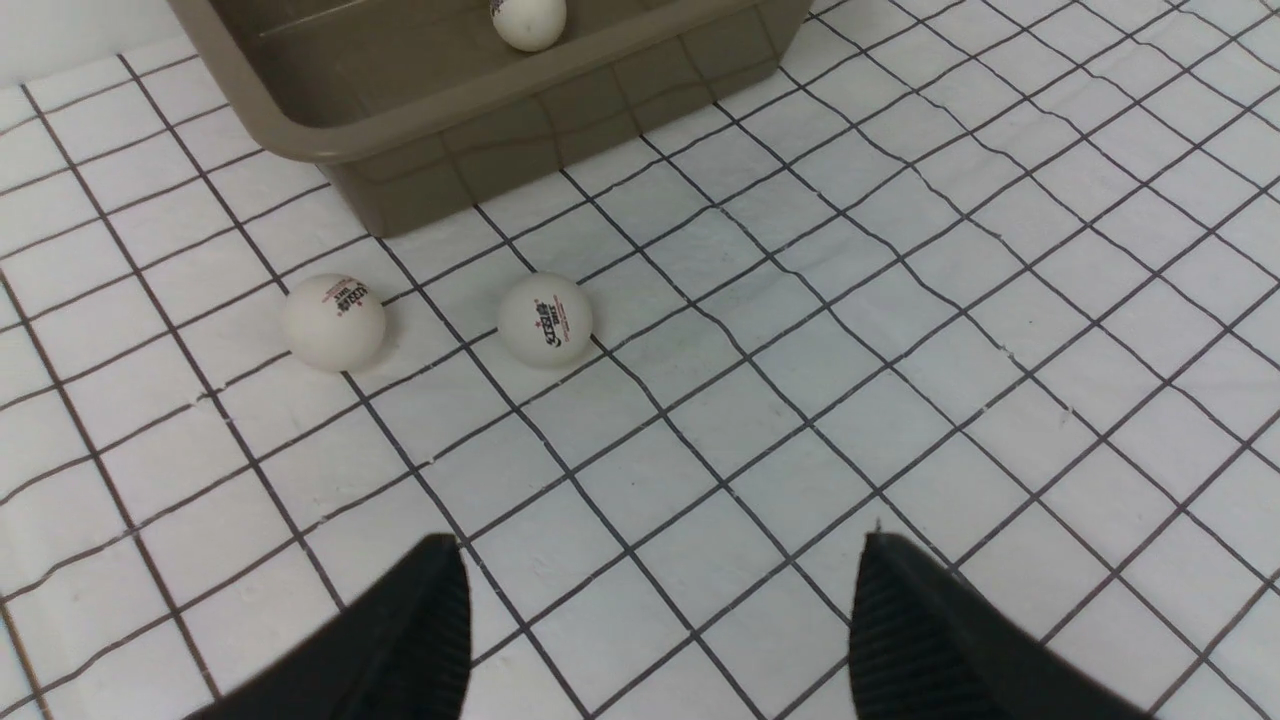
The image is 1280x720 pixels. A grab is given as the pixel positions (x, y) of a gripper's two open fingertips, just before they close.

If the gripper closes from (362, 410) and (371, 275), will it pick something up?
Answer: No

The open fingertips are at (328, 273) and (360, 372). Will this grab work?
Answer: No

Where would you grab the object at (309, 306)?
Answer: [[261, 331], [421, 340]]

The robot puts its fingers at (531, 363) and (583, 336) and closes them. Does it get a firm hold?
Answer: No

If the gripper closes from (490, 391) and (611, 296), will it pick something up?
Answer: Yes

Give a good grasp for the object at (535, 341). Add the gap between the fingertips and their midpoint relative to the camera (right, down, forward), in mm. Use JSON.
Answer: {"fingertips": [[475, 340], [615, 335]], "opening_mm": 60, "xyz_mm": [-42, -15, 388]}

